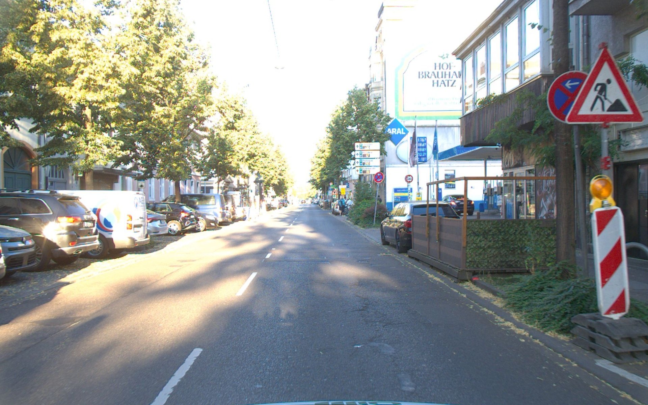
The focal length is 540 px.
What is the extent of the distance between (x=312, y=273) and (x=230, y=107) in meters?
17.8

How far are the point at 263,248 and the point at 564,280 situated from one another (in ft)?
38.7

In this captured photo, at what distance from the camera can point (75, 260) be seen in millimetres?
14222

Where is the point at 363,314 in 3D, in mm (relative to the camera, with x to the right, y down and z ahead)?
(476, 1508, 7471)

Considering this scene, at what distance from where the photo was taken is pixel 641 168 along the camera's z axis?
12.7 metres

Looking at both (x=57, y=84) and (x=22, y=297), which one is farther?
(x=57, y=84)

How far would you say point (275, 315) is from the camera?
738 cm

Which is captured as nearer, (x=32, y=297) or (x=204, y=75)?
(x=32, y=297)

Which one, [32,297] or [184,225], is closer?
[32,297]

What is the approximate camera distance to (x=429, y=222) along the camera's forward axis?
1297cm

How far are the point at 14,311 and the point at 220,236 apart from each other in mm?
16858

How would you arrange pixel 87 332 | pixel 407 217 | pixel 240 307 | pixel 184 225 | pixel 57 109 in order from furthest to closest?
pixel 184 225 > pixel 57 109 > pixel 407 217 > pixel 240 307 > pixel 87 332

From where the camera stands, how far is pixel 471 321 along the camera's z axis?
7131 mm

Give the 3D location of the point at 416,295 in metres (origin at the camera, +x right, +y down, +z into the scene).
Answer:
(1.45, 1.51, 9.02)

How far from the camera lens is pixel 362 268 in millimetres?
12568

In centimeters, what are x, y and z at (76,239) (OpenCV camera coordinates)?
(-593, 90, 1275)

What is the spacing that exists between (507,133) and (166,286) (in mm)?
9600

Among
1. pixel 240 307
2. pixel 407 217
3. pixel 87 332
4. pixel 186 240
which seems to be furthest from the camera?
pixel 186 240

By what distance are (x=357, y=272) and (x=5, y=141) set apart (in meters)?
11.7

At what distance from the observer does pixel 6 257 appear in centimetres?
917

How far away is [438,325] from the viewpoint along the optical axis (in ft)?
22.4

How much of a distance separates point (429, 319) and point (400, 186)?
45589 mm

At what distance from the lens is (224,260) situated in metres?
14.5
